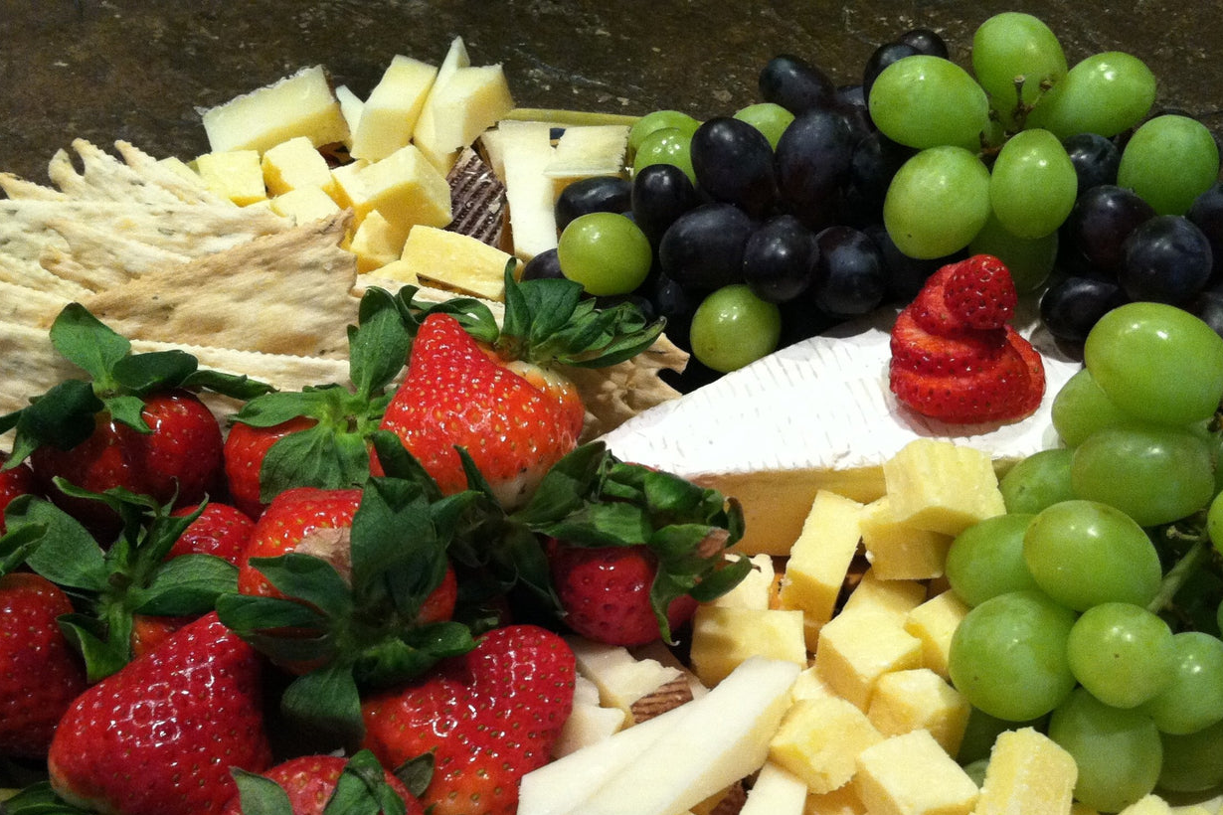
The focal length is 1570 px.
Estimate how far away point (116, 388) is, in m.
0.305
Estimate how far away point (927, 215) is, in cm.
34.3
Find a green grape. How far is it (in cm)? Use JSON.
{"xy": [1159, 362], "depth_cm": 29.3}
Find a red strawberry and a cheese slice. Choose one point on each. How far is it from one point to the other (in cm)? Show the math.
Red strawberry: pixel (476, 733), depth ≈ 27.7 cm
Cheese slice: pixel (807, 431), depth ≈ 35.3 cm
Offset in the image plane ≈ 8.7 cm
Depth offset = 35.3 − 27.7 = 7.6 cm
Total distance = √(offset in the image plane² + depth offset²) = √(8.7² + 7.6²) = 11.6 cm
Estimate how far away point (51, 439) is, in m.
0.297
